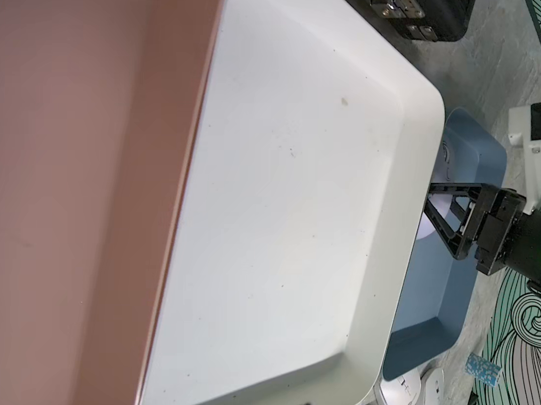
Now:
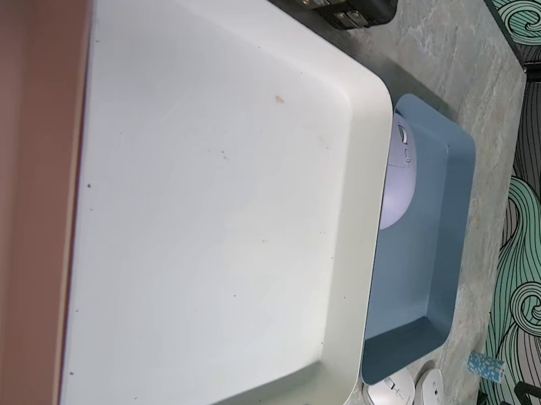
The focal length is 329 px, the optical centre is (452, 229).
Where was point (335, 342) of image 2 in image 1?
[359, 337]
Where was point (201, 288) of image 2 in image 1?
[255, 276]
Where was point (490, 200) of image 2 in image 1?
hidden
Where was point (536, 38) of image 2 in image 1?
out of view
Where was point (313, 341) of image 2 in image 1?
[339, 333]
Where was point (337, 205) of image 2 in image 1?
[378, 206]
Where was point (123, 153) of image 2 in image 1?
[209, 145]
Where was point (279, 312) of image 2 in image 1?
[315, 303]
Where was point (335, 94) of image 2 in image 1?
[392, 100]
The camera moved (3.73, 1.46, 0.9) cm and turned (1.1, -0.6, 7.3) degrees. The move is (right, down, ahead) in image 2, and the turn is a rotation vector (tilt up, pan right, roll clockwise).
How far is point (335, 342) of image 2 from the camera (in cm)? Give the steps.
Same point in image 1: (359, 337)
Lens distortion: small, but non-square pixels can throw off triangulation
Depth by eye ≈ 30.8 cm
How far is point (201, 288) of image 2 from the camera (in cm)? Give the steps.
Same point in image 1: (255, 276)
Lens distortion: small
With the camera's turn undone = (255, 276) rotated by (-1.1, 0.6, -7.3) degrees = (267, 307)
Parallax in x = 267 - 201 = 66 px
Pixels from centre = 267 - 452 = -185 px
Depth = (focal length × move right - pixels from centre × move ahead) / parallax = (329 × 3.73 - (-185) × 0.9) / 66 = (1227.17 - (-166.5)) / 66 = 1393.67 / 66 = 21.1 cm
